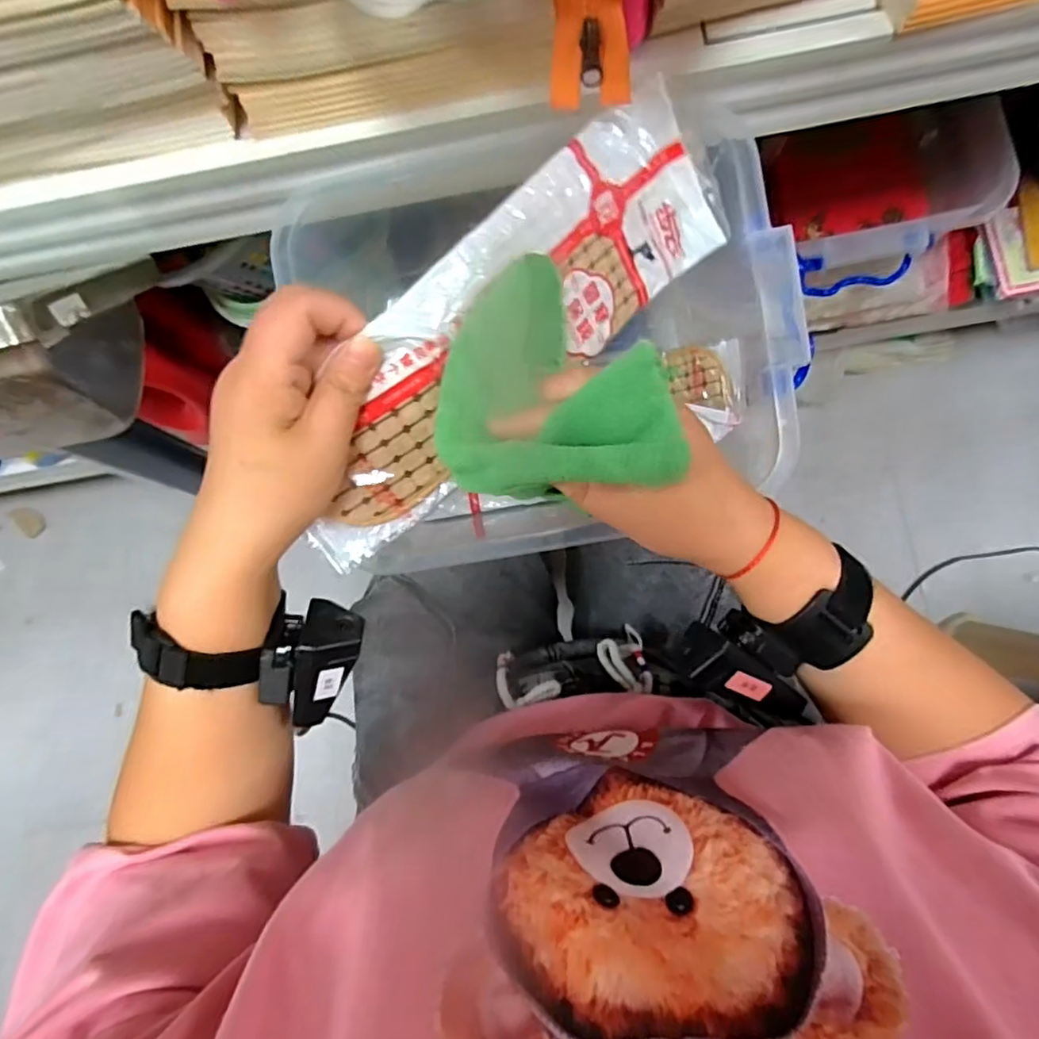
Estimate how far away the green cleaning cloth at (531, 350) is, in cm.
27.8
